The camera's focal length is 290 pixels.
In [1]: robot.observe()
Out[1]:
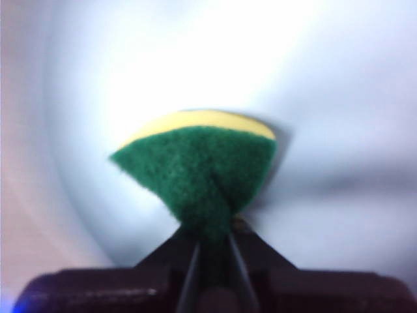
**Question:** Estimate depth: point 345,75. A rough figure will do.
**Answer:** It's roughly 5 in from the lens.

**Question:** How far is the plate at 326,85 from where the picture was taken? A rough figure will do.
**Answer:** That's 5 in.

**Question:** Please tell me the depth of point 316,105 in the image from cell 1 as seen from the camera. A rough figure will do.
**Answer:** 5 in or so.

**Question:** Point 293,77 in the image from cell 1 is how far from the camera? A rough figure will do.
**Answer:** The camera is 5 in from point 293,77 in the image from cell 1.

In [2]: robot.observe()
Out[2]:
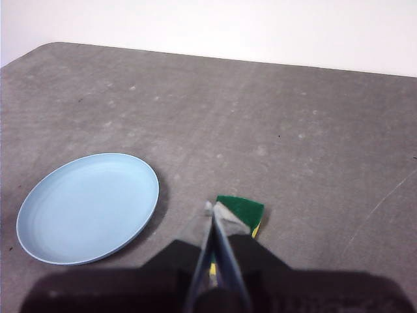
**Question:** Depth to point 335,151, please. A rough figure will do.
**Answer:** It's roughly 20 in from the lens.

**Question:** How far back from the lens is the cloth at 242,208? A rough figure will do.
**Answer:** Roughly 15 in.

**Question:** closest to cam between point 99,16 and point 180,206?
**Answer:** Point 180,206 is closer.

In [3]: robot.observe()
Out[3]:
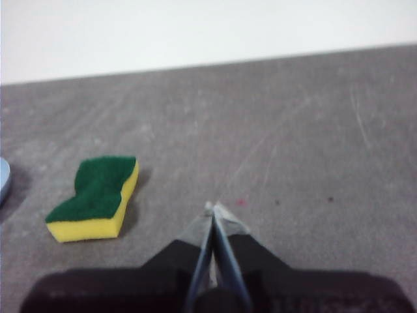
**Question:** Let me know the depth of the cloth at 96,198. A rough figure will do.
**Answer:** Depth: 11 in.

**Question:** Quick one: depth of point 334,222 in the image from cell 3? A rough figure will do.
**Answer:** About 11 in.

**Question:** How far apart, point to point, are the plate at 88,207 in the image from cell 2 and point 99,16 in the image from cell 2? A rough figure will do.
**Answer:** Best guess: 26 in.

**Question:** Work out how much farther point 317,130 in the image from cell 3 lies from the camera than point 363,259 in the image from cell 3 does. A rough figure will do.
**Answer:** 7 in farther.

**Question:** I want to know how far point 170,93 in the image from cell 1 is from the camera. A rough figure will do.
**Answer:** Roughly 5 in from the viewpoint.

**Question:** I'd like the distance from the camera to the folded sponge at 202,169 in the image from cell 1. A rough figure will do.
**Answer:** Roughly 5 in.

